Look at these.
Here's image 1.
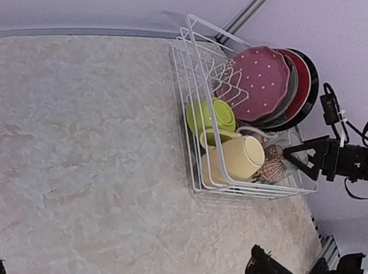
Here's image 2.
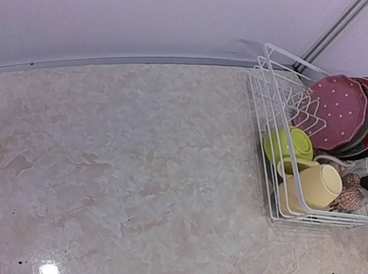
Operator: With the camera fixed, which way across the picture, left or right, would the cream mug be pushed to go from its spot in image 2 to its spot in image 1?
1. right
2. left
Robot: 2. left
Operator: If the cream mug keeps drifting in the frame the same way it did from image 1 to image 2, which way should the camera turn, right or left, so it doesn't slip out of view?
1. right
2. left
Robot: 1. right
